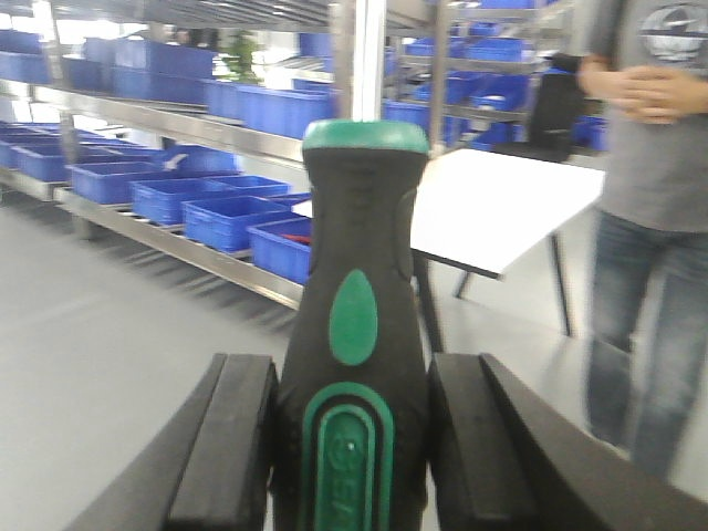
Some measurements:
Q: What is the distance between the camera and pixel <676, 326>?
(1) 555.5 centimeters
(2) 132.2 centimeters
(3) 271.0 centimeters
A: 2
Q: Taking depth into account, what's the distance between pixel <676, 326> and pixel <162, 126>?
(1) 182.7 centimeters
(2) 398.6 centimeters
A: 1
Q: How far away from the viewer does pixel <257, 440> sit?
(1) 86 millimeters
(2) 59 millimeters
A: 1
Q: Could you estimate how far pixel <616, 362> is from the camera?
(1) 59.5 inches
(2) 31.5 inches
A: 1
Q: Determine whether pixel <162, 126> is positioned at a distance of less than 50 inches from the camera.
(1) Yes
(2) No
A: 2
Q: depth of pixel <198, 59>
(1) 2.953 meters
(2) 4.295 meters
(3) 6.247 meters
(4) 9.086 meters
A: 1
